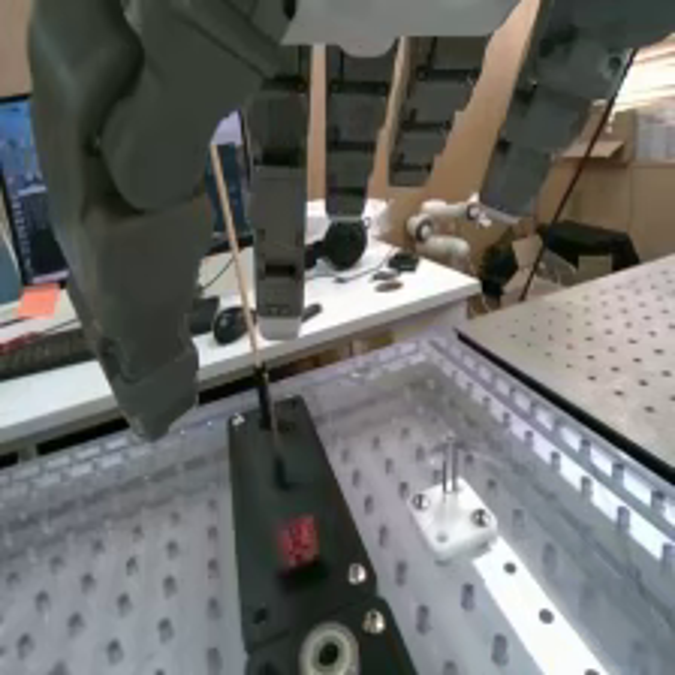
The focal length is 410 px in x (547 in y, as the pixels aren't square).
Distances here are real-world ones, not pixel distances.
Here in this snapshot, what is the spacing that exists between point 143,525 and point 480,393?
0.885ft

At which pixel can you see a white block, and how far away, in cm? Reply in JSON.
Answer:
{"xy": [453, 516], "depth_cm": 23.3}

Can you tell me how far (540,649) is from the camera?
0.175 metres

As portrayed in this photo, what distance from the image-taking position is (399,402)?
0.361 meters

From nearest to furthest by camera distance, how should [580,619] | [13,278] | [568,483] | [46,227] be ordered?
[580,619], [568,483], [46,227], [13,278]

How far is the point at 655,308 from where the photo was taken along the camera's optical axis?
0.430 metres

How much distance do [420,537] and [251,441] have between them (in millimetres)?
153

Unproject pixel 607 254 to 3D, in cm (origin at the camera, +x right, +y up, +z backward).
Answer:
(135.1, 31.3, -208.6)

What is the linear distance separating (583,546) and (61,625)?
0.921ft

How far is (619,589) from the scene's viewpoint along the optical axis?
193 millimetres

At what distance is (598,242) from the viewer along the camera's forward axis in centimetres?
211.5

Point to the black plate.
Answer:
(272, 453)

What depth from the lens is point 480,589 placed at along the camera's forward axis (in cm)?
20.2

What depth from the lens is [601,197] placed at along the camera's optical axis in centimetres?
258.8

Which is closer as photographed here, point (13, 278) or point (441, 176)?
point (13, 278)

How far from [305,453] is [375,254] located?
33.07 inches

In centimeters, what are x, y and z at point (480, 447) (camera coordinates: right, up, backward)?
(9.8, -6.0, -29.2)

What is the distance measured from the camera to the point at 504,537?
0.225 m

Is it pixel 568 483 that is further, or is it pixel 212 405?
pixel 212 405
